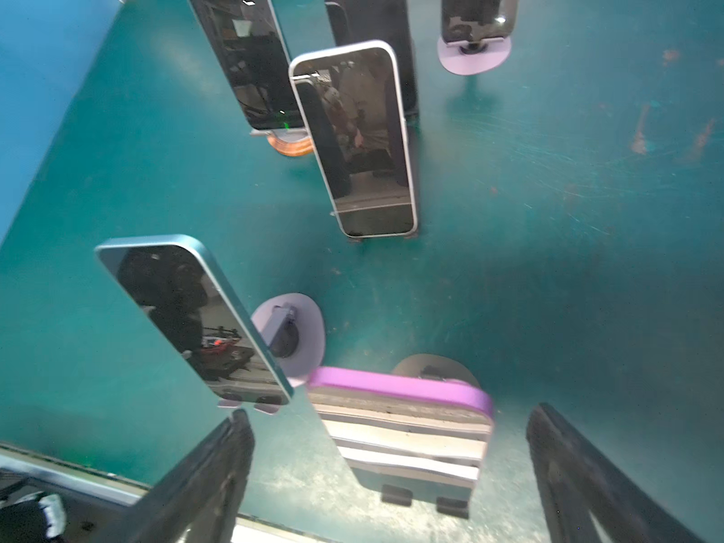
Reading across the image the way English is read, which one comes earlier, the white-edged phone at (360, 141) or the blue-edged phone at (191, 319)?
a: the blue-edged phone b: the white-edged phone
a: the blue-edged phone
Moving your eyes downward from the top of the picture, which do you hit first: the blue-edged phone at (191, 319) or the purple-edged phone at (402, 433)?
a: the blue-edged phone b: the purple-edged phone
a: the blue-edged phone
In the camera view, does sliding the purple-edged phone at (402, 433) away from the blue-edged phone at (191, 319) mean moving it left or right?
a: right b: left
a: right
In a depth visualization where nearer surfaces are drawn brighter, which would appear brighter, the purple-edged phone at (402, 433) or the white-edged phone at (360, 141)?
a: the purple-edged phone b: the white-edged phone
a: the purple-edged phone
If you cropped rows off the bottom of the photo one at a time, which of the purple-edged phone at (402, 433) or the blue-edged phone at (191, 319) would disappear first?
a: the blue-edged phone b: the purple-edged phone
b: the purple-edged phone
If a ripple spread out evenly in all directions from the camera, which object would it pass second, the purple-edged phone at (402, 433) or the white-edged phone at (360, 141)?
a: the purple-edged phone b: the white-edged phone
b: the white-edged phone
